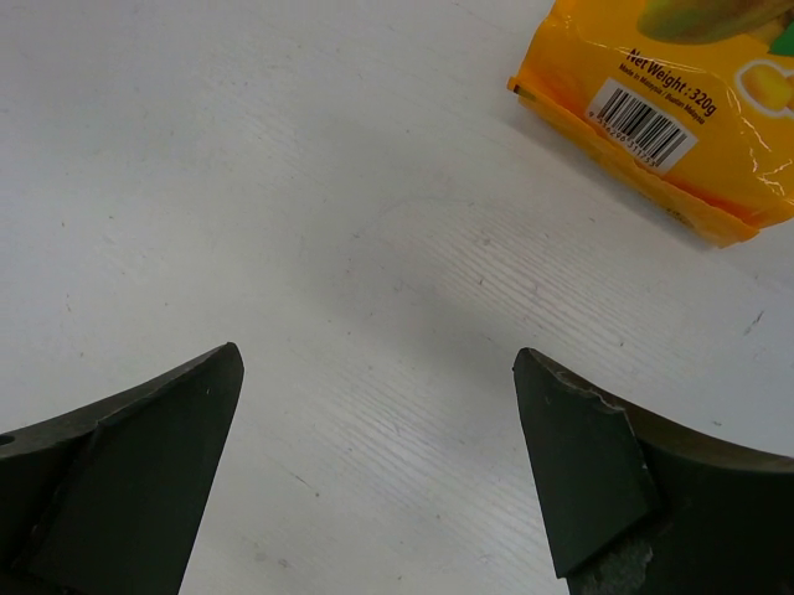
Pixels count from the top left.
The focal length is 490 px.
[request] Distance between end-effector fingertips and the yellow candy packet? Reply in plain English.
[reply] Distance from the fingertips to the yellow candy packet: 6.5 inches.
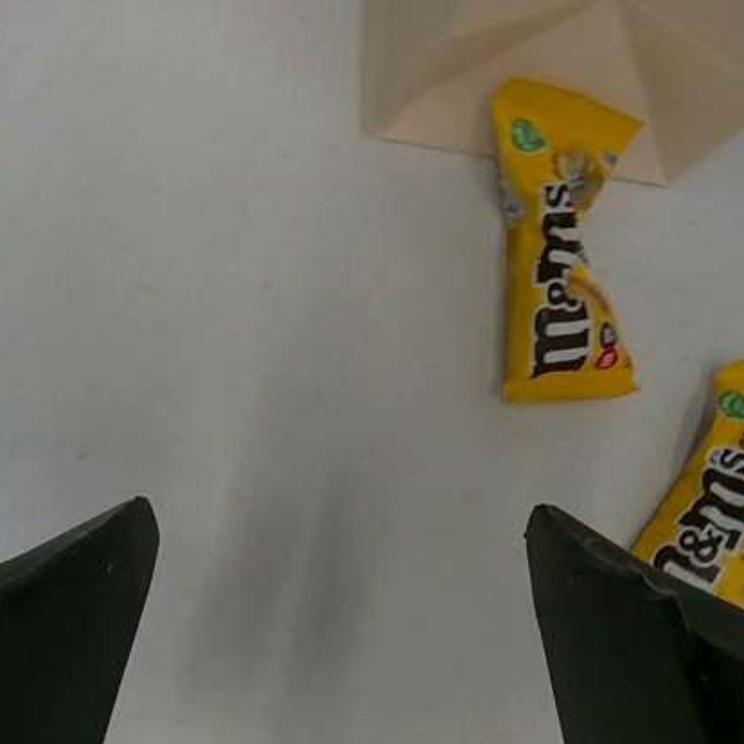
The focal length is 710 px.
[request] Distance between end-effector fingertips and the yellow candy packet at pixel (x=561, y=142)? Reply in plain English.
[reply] Distance from the fingertips to the yellow candy packet at pixel (x=561, y=142): 8.1 inches.
